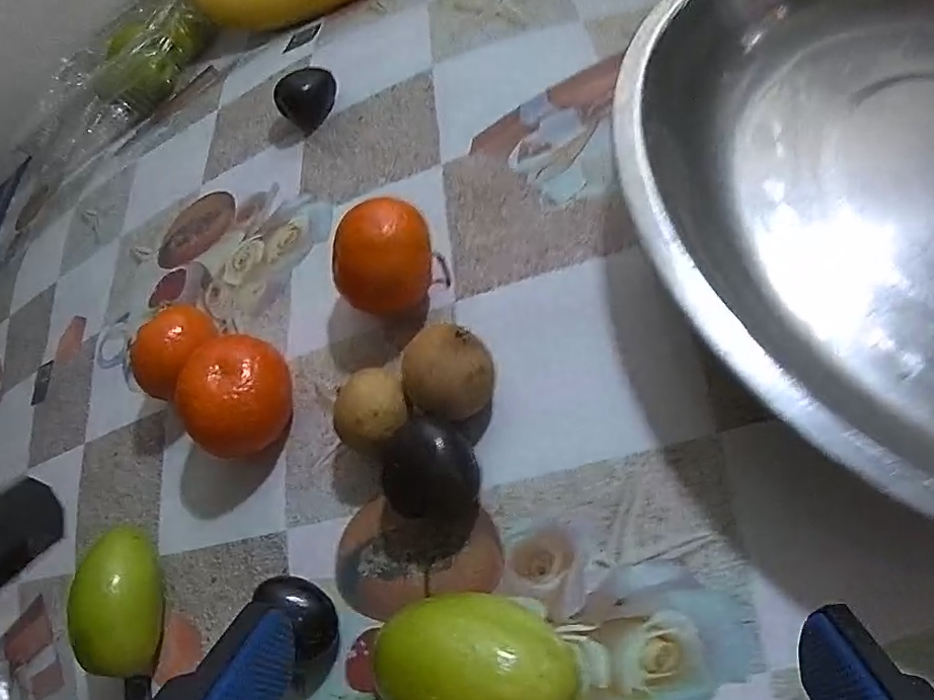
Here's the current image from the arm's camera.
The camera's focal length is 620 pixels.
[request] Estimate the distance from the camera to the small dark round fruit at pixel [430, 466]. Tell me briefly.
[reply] Approximately 156 mm.
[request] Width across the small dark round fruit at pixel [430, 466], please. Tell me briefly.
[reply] Looks like 26 mm.
